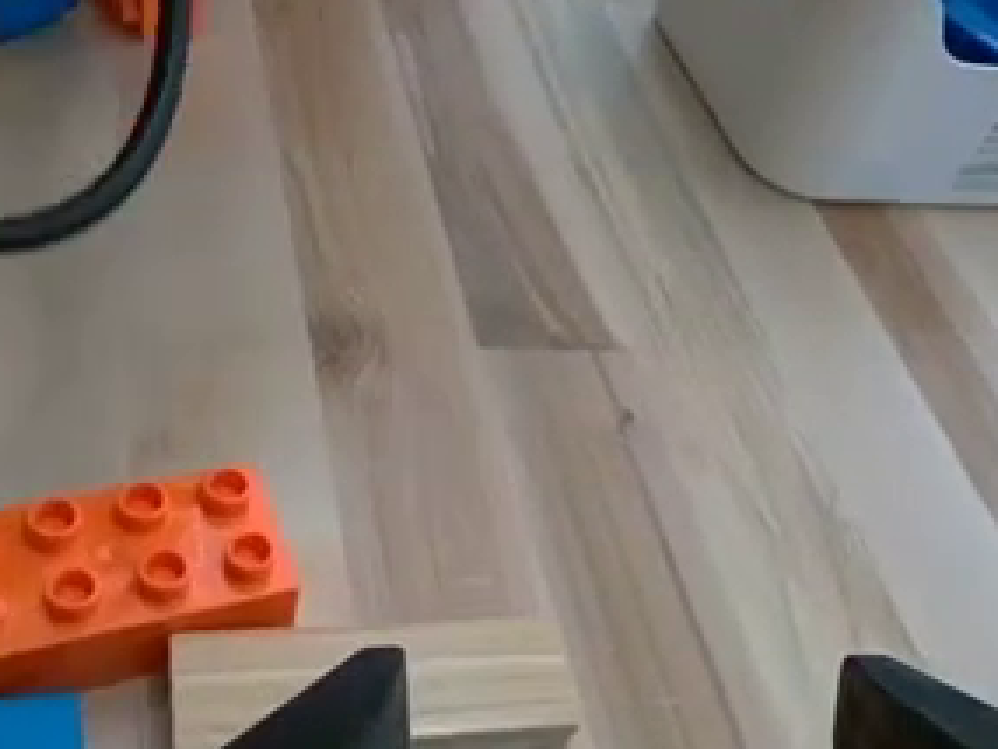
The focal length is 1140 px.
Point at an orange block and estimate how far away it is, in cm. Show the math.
Position in the image: (68, 579)
Edges: (90, 491), (125, 677)
Size in the image = √((125 - 90)² + (677 - 491)²) = 189 px
True size ≈ 3.5 cm
Distance from the camera = focal length · true size / size in the image = 1140 · 3.5 / 189 = 21.1 cm
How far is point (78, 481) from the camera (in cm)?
24.0
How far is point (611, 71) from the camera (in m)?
0.400
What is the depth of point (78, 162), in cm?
30.2
